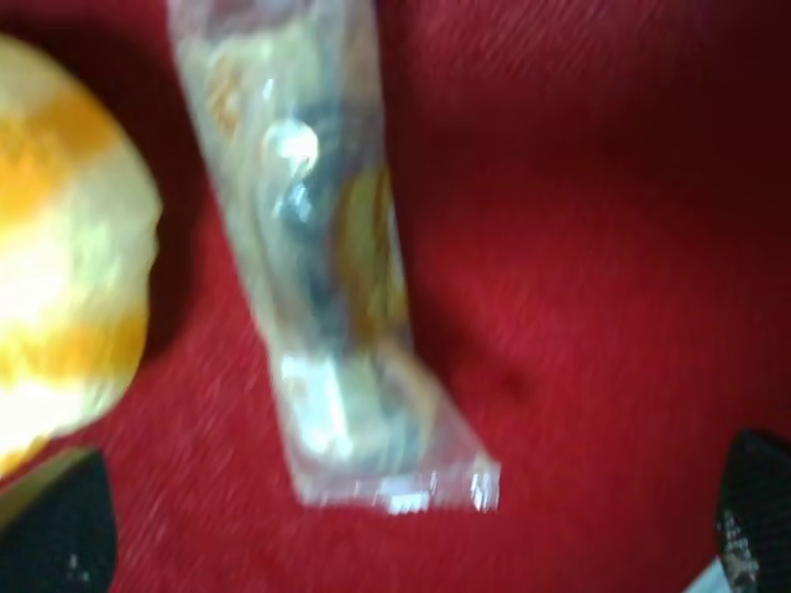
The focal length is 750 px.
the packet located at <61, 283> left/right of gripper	Left
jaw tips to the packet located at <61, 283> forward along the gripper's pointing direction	0.039 m
